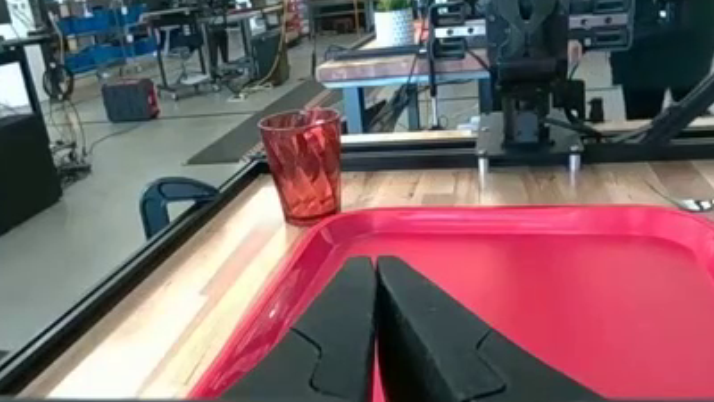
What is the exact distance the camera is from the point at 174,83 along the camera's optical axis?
215.85 inches

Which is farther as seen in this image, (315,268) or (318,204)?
(318,204)

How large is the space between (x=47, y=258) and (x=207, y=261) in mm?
2682

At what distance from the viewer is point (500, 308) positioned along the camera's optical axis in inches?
17.23

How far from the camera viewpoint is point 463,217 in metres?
0.563

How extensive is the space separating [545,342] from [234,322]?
240 millimetres

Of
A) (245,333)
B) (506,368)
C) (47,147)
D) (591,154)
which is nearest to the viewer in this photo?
(506,368)

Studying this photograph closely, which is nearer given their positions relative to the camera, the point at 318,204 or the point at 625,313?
the point at 625,313

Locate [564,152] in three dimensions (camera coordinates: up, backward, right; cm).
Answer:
(5.8, -70.3, 24.7)

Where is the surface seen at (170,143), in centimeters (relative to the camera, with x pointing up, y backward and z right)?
(44.4, -440.6, -145.1)

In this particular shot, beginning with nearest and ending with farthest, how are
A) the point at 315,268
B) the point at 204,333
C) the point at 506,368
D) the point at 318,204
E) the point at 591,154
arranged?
the point at 506,368 → the point at 204,333 → the point at 315,268 → the point at 318,204 → the point at 591,154

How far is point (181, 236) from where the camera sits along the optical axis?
2.095 ft

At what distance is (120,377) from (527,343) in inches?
11.24

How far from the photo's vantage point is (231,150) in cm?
397.4

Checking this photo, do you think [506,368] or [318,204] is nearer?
[506,368]

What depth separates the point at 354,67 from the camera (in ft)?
5.607

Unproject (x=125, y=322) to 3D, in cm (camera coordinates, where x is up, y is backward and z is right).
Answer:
(-10.5, -49.1, -20.0)

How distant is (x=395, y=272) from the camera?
0.098m

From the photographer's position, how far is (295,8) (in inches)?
203.95

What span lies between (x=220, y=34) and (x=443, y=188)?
5.059 meters

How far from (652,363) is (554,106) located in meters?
0.448

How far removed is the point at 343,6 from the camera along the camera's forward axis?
5122mm

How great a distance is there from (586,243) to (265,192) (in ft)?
1.337
